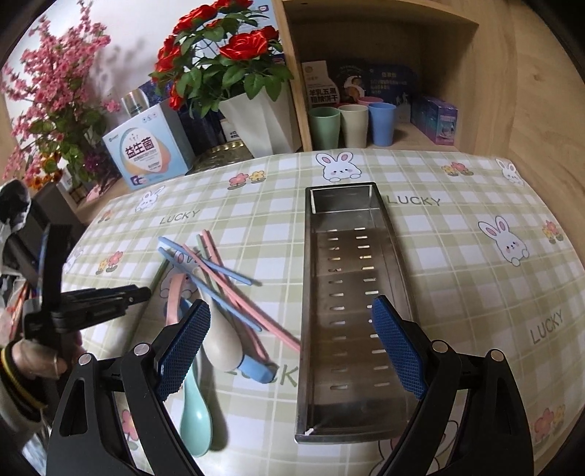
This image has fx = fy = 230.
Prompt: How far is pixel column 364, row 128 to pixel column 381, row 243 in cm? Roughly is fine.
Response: 33

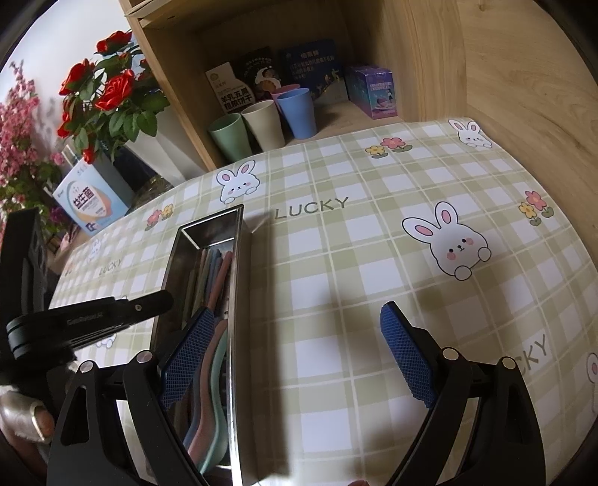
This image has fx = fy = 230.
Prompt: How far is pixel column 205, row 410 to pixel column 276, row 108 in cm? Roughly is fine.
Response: 49

